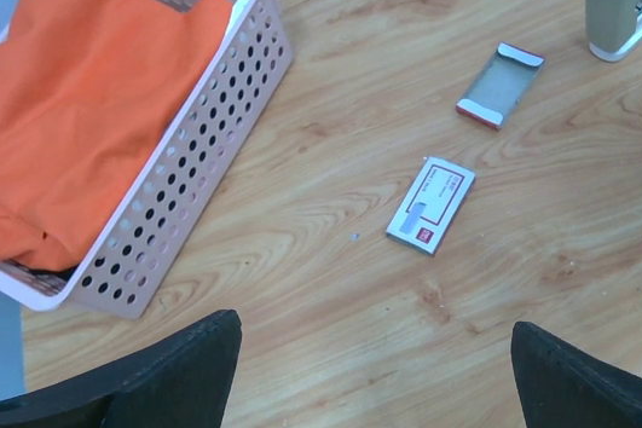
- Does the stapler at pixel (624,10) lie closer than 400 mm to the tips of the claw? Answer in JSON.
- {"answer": true}
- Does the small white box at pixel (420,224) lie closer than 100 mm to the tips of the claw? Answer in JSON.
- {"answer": false}
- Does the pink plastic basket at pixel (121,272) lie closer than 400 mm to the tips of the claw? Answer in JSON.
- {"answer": true}
